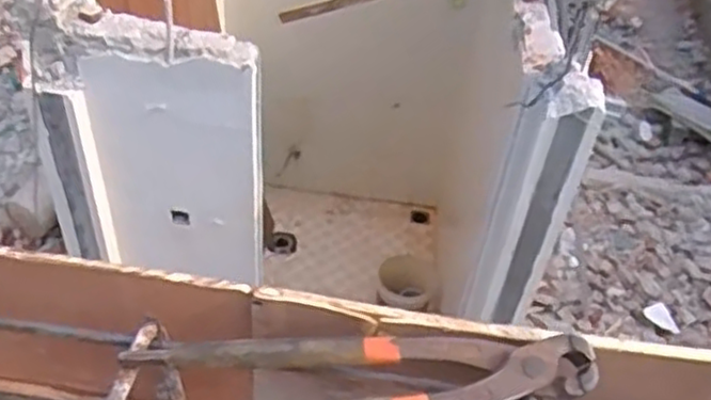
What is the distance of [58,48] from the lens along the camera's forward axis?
2104 millimetres

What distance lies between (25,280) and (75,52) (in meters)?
1.857

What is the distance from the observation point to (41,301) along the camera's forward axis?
16.21 inches

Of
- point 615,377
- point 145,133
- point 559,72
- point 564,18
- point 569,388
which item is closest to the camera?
point 569,388

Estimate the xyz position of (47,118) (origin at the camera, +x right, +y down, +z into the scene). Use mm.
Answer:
(-930, -246, 2222)

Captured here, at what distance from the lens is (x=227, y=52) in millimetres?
2106

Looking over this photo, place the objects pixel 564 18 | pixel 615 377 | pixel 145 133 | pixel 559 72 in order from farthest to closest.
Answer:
pixel 564 18, pixel 145 133, pixel 559 72, pixel 615 377

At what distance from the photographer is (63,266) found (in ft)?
1.290

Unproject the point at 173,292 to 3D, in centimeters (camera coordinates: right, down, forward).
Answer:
(-9.8, 5.0, 39.7)

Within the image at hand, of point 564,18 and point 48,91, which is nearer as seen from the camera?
point 48,91

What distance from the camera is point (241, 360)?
1.140ft

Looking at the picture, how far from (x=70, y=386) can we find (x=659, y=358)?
35.0cm

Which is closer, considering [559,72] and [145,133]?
[559,72]

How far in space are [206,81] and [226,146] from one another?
20.6 centimetres

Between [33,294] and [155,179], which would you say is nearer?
[33,294]

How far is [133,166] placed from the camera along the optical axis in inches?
91.17

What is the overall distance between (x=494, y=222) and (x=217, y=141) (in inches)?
34.69

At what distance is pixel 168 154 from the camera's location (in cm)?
226.3

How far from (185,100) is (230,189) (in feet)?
0.998

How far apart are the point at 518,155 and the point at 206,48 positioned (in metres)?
0.924

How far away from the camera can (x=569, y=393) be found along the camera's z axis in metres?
0.349

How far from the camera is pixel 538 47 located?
240.0cm

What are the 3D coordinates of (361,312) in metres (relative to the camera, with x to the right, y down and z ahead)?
(0.003, 0.058, 0.385)
